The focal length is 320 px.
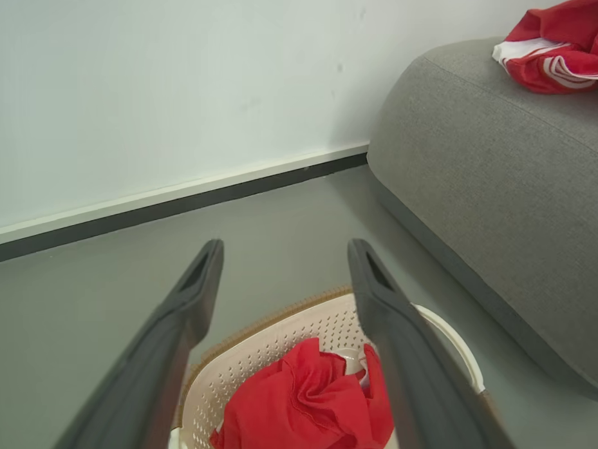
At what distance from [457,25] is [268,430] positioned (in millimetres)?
819

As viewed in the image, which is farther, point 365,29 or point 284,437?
point 365,29

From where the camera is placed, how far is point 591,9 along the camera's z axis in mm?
369

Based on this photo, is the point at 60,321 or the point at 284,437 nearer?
the point at 284,437

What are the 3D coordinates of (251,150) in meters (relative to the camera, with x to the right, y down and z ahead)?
(-0.094, -0.148, 0.625)

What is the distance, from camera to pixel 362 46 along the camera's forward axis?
23.29 inches

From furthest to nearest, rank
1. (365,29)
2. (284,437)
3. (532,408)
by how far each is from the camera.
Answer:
1. (365,29)
2. (532,408)
3. (284,437)

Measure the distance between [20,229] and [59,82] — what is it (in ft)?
0.84

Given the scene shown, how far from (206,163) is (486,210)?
0.47m

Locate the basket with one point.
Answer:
(453, 332)

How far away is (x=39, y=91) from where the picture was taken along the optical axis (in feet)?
1.28

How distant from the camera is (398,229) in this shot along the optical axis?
0.66m

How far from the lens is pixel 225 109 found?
0.54 metres

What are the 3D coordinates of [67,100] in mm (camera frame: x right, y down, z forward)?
(-322, -174, 414)

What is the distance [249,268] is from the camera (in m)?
0.56

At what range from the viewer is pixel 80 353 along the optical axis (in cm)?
41.7

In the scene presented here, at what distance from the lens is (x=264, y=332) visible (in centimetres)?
34.9

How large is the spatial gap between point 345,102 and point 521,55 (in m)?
0.32
